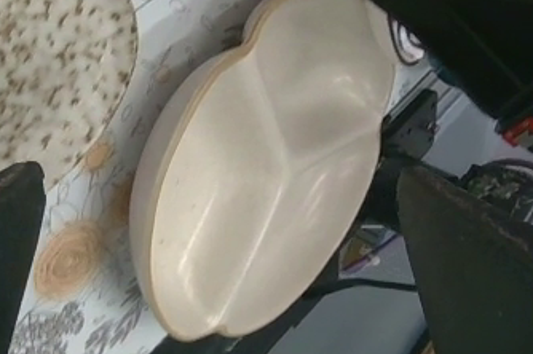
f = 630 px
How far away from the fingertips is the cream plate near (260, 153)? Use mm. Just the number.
183

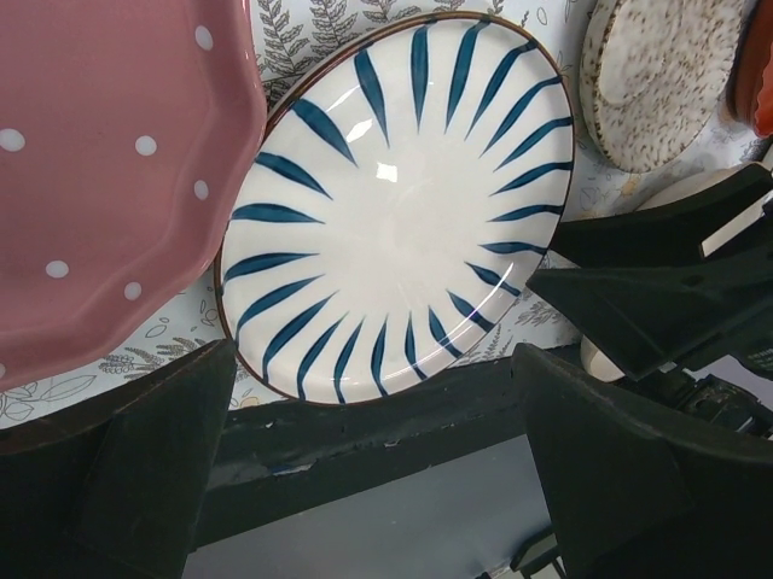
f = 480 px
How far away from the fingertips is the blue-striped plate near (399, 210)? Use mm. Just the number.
103

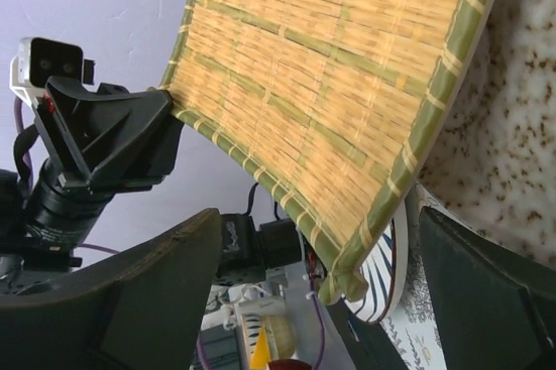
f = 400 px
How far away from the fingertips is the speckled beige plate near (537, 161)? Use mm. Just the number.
78

